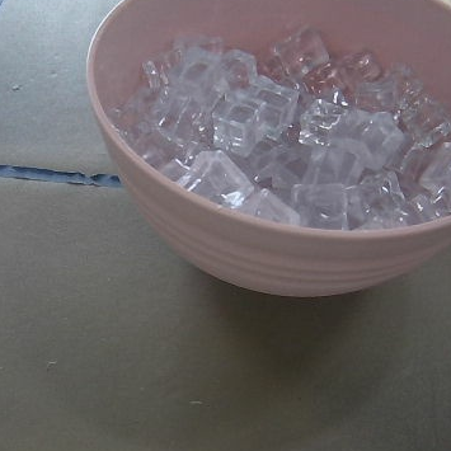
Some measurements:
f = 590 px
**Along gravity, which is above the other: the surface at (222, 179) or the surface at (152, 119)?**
The surface at (222, 179).

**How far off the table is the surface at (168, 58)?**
6.9 centimetres.

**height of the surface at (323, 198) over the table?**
6.9 centimetres.

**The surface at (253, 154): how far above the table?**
5.6 centimetres.

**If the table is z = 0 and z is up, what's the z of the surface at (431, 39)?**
8.0 centimetres.

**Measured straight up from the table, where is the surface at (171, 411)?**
0.0 centimetres.

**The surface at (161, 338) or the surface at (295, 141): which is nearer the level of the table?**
The surface at (161, 338).

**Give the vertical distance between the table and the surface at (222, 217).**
9.2 centimetres.

